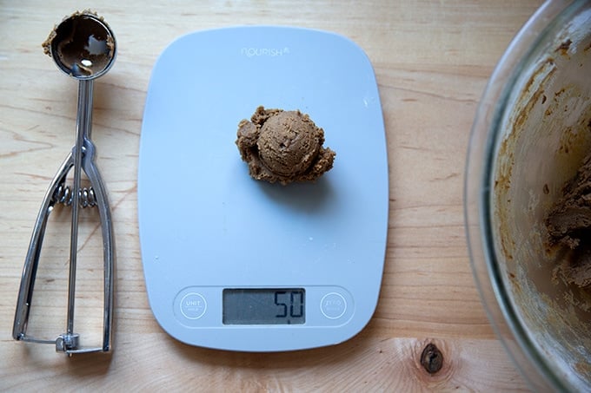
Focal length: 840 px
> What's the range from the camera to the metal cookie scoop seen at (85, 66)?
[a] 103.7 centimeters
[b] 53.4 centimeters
[b]
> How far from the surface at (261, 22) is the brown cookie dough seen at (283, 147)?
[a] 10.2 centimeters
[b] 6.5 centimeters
[a]
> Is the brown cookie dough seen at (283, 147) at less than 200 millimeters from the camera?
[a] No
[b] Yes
[a]
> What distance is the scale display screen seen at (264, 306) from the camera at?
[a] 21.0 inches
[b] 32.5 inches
[a]
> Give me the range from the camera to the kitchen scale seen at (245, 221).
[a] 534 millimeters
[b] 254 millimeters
[a]
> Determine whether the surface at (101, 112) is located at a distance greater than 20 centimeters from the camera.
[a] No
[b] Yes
[b]
